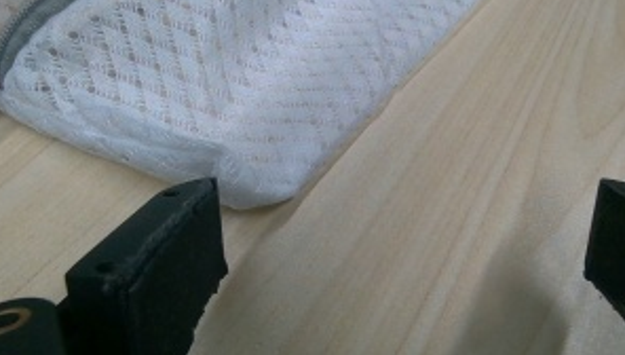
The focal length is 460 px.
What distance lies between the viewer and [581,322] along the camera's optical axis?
10.2cm

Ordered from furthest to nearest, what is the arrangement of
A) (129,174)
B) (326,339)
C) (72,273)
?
1. (129,174)
2. (326,339)
3. (72,273)

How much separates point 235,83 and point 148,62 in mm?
24

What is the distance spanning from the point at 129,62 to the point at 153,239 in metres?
0.082

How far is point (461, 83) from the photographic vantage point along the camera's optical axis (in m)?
0.134

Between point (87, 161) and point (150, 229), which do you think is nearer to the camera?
point (150, 229)

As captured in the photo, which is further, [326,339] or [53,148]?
[53,148]

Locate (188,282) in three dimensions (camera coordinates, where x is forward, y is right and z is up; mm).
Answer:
(78, -20, -17)

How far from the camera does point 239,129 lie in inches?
5.14

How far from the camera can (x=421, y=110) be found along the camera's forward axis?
131 millimetres

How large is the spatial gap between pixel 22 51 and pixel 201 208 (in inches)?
3.45

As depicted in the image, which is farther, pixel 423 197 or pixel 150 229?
pixel 423 197

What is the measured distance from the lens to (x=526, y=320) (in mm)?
103

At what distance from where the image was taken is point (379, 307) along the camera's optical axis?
0.106 m

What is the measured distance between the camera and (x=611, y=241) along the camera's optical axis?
0.268ft

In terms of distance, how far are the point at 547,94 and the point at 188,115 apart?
10.5 cm

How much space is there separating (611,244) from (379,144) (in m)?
0.063

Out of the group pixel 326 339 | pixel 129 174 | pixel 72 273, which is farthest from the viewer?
pixel 129 174

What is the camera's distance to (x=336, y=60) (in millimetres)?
140

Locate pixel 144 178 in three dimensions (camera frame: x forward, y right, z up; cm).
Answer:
(12.5, -4.3, 0.0)

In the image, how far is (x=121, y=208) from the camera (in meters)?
0.122

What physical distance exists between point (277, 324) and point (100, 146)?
0.216 feet

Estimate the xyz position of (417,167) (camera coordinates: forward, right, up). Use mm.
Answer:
(122, 29, 3)
